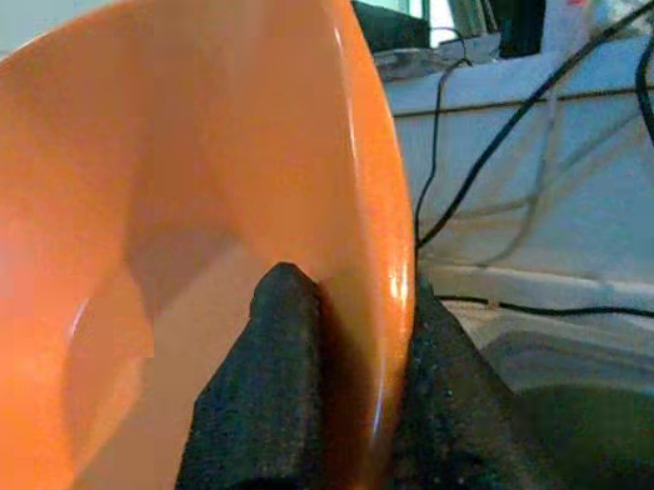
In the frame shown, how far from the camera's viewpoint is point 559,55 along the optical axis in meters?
0.40

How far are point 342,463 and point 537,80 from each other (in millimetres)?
425

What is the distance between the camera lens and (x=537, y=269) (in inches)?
18.40

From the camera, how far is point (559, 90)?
1.346 feet

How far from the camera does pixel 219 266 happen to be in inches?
6.06

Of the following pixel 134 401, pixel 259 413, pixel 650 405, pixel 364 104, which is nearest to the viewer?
pixel 259 413

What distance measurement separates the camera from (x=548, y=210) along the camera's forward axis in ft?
1.45

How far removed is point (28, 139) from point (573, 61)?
0.38 m

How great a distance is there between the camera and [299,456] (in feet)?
0.18

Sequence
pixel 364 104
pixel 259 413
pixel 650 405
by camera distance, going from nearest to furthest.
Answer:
pixel 259 413 < pixel 364 104 < pixel 650 405

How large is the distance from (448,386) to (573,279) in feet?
1.42

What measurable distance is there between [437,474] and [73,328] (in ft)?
0.53

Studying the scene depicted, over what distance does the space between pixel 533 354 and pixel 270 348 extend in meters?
0.38

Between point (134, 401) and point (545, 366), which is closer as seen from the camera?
point (134, 401)

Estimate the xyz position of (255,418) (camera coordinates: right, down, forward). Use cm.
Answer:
(-0.9, 2.1, 6.0)

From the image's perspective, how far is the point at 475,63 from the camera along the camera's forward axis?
47.2 cm

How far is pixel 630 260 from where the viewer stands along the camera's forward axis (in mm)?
408

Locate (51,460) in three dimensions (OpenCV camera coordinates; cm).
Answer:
(-8.8, 6.9, 15.4)

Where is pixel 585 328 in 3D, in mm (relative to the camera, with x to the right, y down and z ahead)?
(219, 71, 427)

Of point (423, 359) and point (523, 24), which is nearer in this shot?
point (423, 359)

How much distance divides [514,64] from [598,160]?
10.8cm

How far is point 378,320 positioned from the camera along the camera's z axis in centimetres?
7.3

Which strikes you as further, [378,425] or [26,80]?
[26,80]
